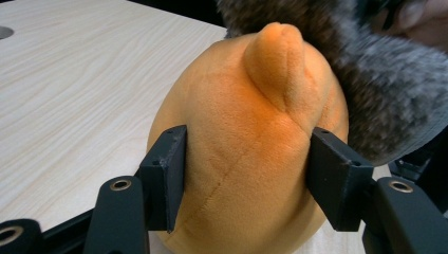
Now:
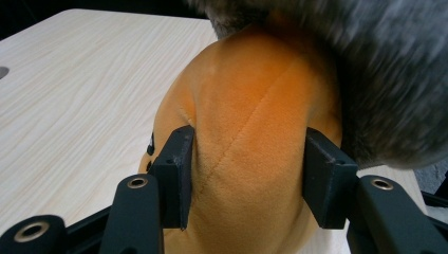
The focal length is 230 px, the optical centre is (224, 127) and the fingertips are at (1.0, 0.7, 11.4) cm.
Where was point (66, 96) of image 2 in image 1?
[77, 67]
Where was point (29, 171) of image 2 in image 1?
[32, 134]
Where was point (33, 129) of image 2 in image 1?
[40, 92]
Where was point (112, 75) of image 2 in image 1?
[125, 56]
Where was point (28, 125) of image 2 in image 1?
[35, 87]
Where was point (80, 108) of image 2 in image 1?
[92, 80]
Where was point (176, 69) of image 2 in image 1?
[188, 62]
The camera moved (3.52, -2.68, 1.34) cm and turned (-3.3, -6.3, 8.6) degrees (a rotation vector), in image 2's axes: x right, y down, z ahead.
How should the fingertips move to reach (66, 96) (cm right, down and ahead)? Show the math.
Match in image 1: (77, 67)
Lens distortion: small
Corrected for the turn = (77, 67) rotated by (3.3, 6.3, -8.6) degrees = (101, 77)
Parallax in x = 101 − 66 = 35 px
Pixels from centre = 101 − 224 = -123 px
Depth = (focal length × move right − pixels from centre × move ahead) / parallax = (230 × 3.52 − (-123) × 1.34) / 35 = (809.6 − (-164.82)) / 35 = 974.42 / 35 = 27.8 cm
Right of the camera ≈ -19.3 cm
Down from the camera ≈ -3.7 cm
Offset = (right, down, depth) − fingertips = (-19.3, -3.7, 27.8) − (1.0, 0.7, 11.4) = (-20.3, -4.4, 16.4) cm
Between the fingers? no
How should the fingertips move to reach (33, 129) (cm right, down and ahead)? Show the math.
Match in image 1: (40, 92)
Lens distortion: small
Corrected for the turn = (40, 92) rotated by (3.3, 6.3, -8.6) degrees = (73, 106)
Parallax in x = 73 − 33 = 40 px
Pixels from centre = 73 − 224 = -151 px
Depth = (focal length × move right − pixels from centre × move ahead) / parallax = (230 × 3.52 − (-151) × 1.34) / 40 = (809.6 − (-202.34)) / 40 = 1011.94 / 40 = 25.3 cm
Right of the camera ≈ -21.2 cm
Down from the camera ≈ 0.3 cm
Offset = (right, down, depth) − fingertips = (-21.2, 0.3, 25.3) − (1.0, 0.7, 11.4) = (-22.2, -0.4, 13.9) cm
Between the fingers? no
